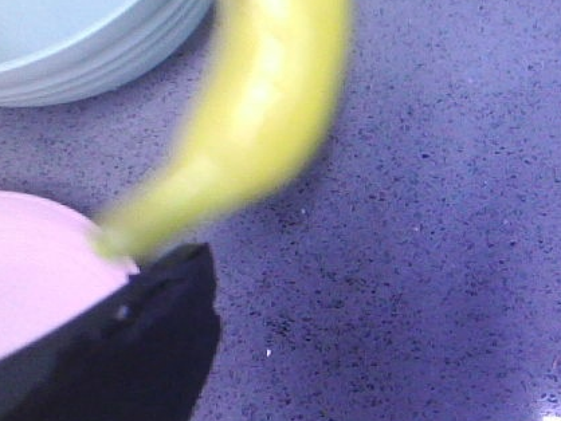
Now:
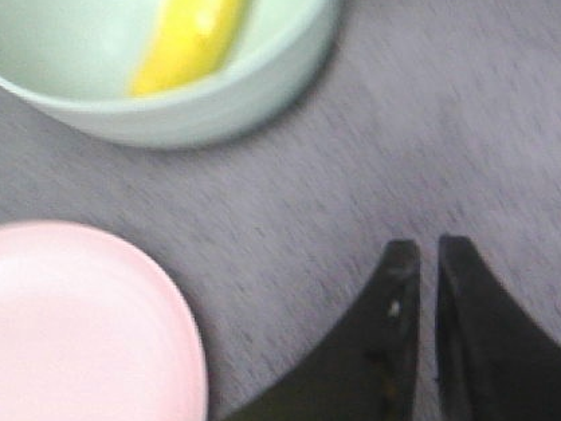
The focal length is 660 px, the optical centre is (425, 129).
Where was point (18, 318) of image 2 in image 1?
out of view
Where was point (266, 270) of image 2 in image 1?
hidden
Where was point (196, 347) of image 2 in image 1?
hidden
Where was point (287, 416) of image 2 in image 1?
on the gripper
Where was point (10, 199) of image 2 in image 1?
out of view
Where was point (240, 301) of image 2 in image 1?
hidden
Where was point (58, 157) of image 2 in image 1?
out of view
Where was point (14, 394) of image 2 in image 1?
out of view
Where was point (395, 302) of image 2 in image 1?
on the gripper
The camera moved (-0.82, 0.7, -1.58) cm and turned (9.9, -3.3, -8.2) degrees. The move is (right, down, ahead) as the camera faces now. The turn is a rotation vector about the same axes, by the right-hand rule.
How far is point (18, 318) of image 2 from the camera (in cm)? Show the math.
Match in image 1: out of view, so can't triangulate
Depth ≈ 33.1 cm
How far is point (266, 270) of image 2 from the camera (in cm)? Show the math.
Match in image 1: hidden, so can't triangulate
Depth ≈ 34.6 cm
